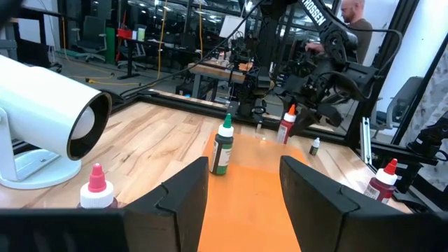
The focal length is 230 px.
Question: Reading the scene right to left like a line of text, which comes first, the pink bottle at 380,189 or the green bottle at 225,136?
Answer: the pink bottle

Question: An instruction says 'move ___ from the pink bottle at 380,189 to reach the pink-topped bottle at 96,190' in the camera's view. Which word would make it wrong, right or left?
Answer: right

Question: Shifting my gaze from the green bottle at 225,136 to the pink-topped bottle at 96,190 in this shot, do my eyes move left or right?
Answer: left

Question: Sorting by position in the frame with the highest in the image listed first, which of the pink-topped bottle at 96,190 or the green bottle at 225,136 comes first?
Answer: the green bottle

